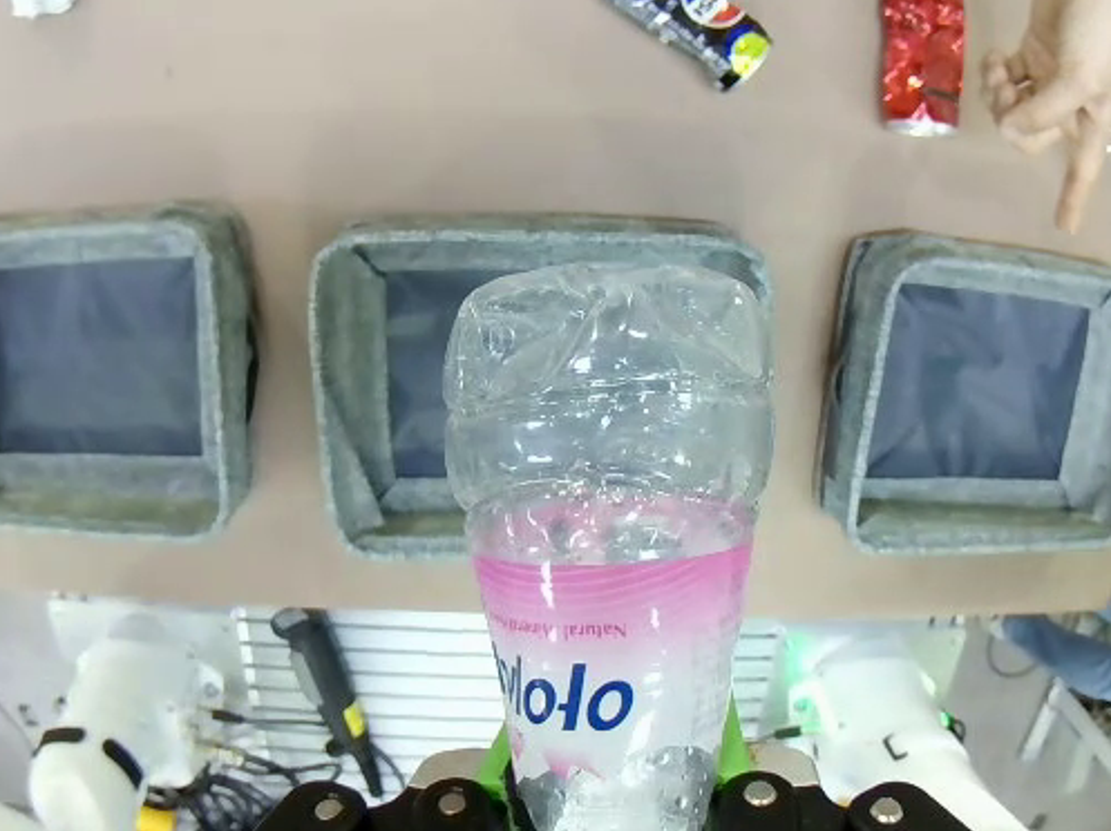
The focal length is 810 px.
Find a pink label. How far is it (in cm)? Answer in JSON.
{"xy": [611, 653], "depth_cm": 10.1}
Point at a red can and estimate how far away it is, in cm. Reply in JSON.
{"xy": [924, 27], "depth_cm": 45.6}
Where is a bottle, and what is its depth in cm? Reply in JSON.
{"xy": [606, 385], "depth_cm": 9.9}
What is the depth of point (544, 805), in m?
0.110
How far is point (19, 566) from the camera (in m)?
0.615
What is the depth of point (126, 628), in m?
0.785
